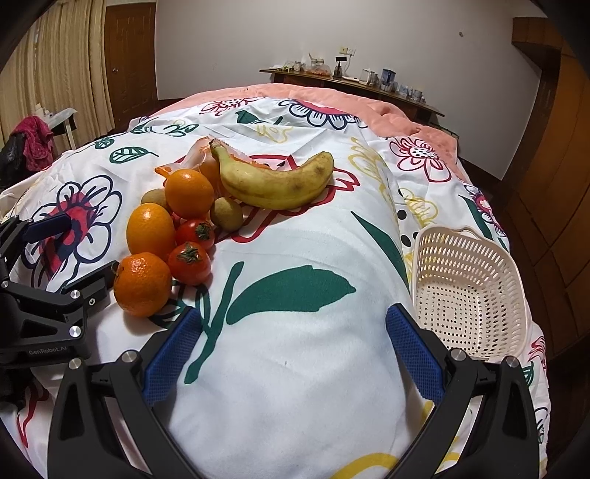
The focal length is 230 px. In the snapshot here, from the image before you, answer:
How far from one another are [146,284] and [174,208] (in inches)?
2.85

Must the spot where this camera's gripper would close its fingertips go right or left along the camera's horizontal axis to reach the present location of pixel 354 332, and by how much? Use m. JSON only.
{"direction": "right", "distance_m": 0.027}

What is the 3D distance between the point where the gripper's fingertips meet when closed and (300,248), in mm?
36

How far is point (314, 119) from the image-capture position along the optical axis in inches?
17.62

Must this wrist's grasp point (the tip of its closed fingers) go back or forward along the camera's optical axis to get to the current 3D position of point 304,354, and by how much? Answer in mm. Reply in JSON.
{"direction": "back", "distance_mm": 43}

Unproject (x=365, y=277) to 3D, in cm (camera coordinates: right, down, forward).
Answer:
(4.1, 2.0, 12.6)

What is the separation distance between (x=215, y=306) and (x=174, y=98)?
4.182m

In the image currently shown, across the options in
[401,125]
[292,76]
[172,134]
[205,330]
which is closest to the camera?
[205,330]

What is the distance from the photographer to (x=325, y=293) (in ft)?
0.371

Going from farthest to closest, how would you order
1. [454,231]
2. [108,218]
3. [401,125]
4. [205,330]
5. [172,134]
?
[401,125]
[172,134]
[454,231]
[108,218]
[205,330]

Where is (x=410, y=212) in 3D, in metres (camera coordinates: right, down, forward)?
(0.197, -0.051, 0.343)

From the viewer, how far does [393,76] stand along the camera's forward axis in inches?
68.27

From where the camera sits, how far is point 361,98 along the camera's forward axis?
1.056m

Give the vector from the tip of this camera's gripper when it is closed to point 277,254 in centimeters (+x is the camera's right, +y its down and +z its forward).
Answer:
(-1.1, -3.0, 1.3)

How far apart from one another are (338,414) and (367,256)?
0.323 ft

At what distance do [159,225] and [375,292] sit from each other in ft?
0.462

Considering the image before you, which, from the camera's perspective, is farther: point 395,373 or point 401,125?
point 401,125

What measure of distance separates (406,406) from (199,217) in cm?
17.5

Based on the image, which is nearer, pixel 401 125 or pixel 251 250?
pixel 251 250

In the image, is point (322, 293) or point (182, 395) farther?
point (322, 293)

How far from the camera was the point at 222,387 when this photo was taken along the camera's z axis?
0.241 ft

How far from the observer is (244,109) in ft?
1.588

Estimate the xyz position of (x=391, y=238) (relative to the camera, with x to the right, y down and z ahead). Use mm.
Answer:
(82, -4, 179)

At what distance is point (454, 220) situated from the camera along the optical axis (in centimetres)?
34.2

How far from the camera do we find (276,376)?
0.256 feet

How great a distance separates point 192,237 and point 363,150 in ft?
0.891

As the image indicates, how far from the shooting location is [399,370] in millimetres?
86
